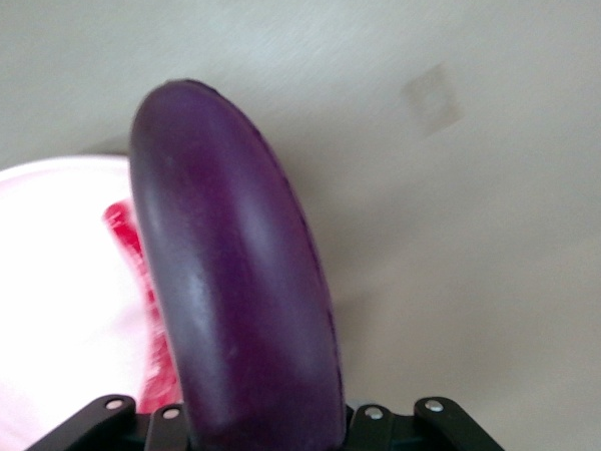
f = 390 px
I'm trying to figure out if the eggplant at [239, 300] or the chili at [161, 374] is closer to the camera. Which? Tell me briefly. -> That's the eggplant.
i need the depth for the point at [588, 71]
Tell me briefly. -> Close to 196 millimetres.
What's the camera's distance to the pink plate at [45, 308]? Tell me briefly. -> Looks like 194 millimetres.
